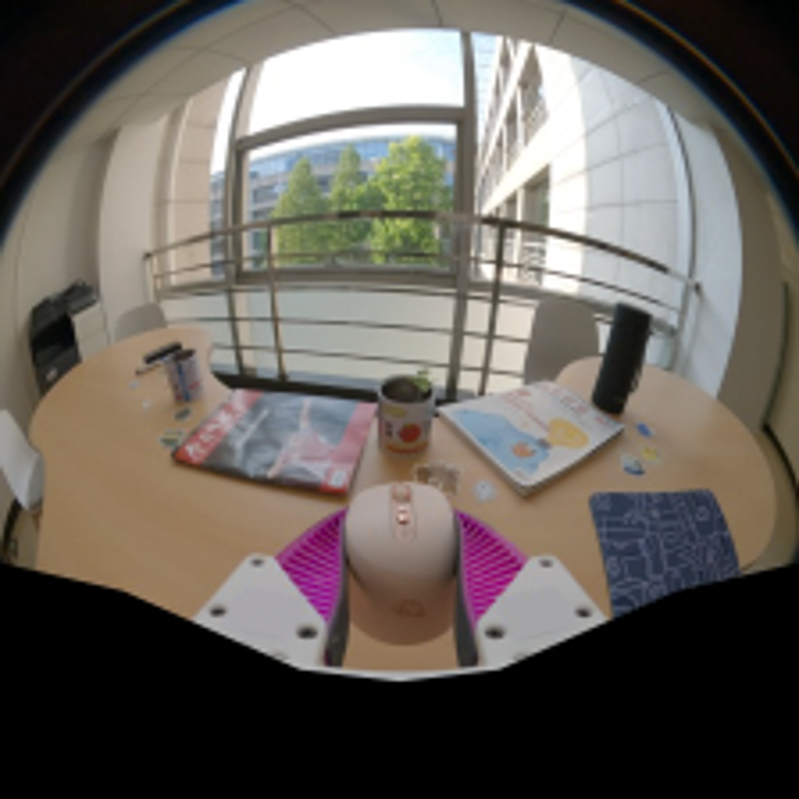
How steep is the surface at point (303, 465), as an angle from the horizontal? roughly 2°
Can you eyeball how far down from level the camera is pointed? roughly 31°
